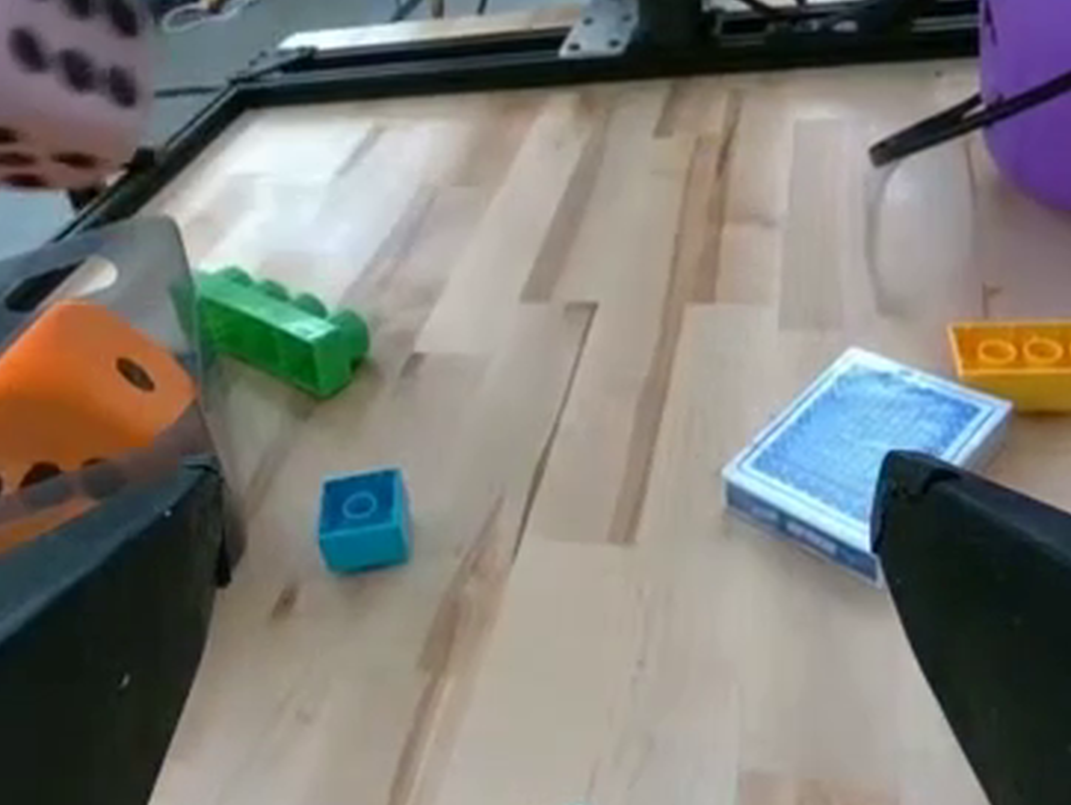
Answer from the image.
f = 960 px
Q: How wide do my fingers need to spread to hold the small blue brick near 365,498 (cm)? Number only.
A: 3.6
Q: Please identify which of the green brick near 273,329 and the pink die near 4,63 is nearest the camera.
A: pink die
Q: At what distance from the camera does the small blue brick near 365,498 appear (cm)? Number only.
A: 37.3
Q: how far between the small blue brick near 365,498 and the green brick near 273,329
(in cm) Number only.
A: 13.1
